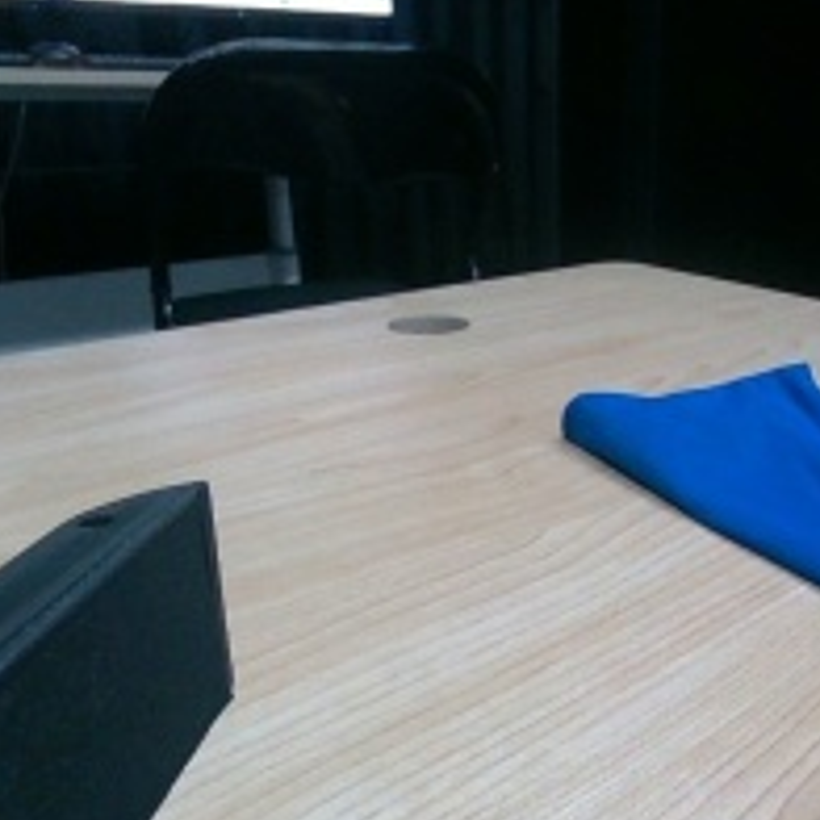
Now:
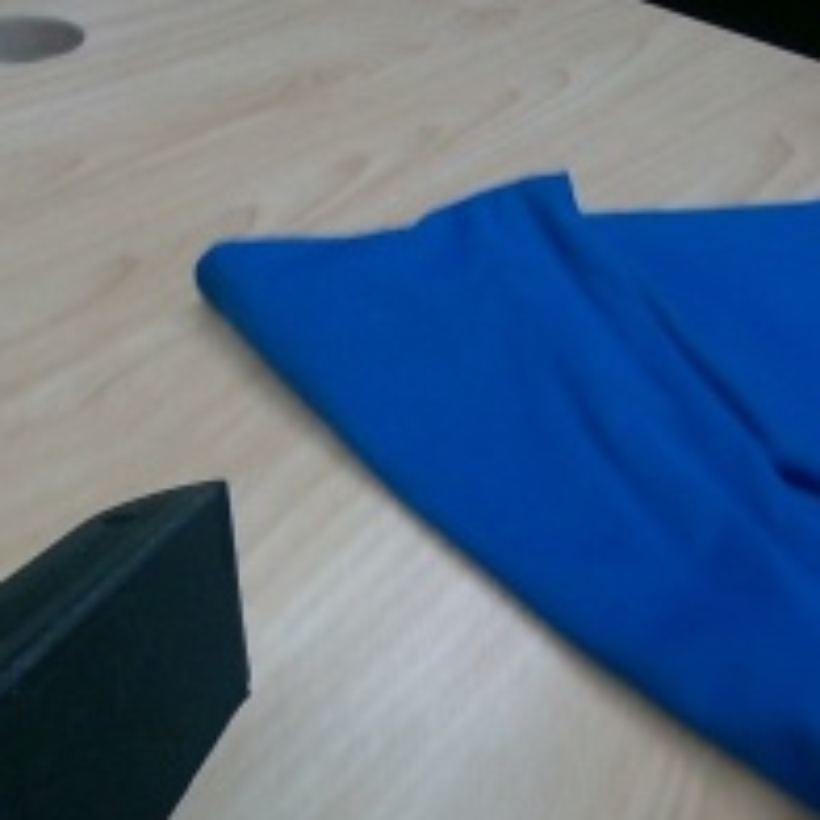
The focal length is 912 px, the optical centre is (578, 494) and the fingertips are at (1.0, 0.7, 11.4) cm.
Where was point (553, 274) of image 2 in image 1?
[799, 417]
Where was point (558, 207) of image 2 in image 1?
[801, 382]
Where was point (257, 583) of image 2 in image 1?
[616, 552]
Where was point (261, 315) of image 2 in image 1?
[611, 429]
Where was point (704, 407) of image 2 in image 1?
out of view
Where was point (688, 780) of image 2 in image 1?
out of view
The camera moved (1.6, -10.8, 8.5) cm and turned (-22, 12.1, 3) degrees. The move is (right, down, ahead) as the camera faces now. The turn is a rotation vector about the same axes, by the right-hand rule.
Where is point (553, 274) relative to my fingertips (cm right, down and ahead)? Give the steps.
Match in image 1: (799, 417)
Lens distortion: small
Without the rotation = (799, 417) rotated by (22, -12.1, -3) degrees = (599, 32)
Shift in y = 32 - 274 = -242 px
Pixels from centre = 32 - 494 = -462 px
Depth = (focal length * move down - pixels from centre * move ahead) / shift = (912 * (-10.8) - (-462) * 8.5) / (-242) = (-9849.6 - (-3927)) / (-242) = -5922.6 / (-242) = 24.5 cm
Right of the camera = (x - centre x) * depth / focal length = (553 - 578) * 24.5 / 912 = -0.7 cm
Down from the camera = (y - centre y) * depth / focal length = (274 - 494) * 24.5 / 912 = -5.9 cm
From the fingertips = (right, down, depth) - fingertips = (-0.7, -5.9, 24.5) - (1.0, 0.7, 11.4) = (-1.7, -6.6, 13.1) cm
Between the fingers? no
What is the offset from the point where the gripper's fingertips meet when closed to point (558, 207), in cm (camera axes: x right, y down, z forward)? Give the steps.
Match in image 1: (801, 382)
Lens distortion: small
Without the rotation = (801, 382) rotated by (22, -12.1, -3) degrees = (601, -11)
Shift in y = -11 - 207 = -218 px
Pixels from centre = -11 - 494 = -505 px
Depth = (focal length * move down - pixels from centre * move ahead) / shift = (912 * (-10.8) - (-505) * 8.5) / (-218) = (-9849.6 - (-4292.5)) / (-218) = -5557.1 / (-218) = 25.5 cm
Right of the camera = (x - centre x) * depth / focal length = (558 - 578) * 25.5 / 912 = -0.6 cm
Down from the camera = (y - centre y) * depth / focal length = (207 - 494) * 25.5 / 912 = -8.0 cm
From the fingertips = (right, down, depth) - fingertips = (-0.6, -8.0, 25.5) - (1.0, 0.7, 11.4) = (-1.6, -8.7, 14.1) cm
Between the fingers? no
